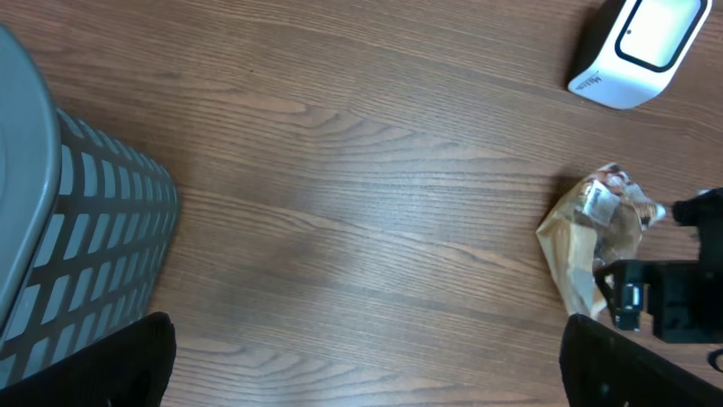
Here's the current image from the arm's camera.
[INFO] sideways move to the packet: Right by 26.4 cm.
[INFO] forward distance from the jaw tips along the approach axis to the packet: 28.9 cm.
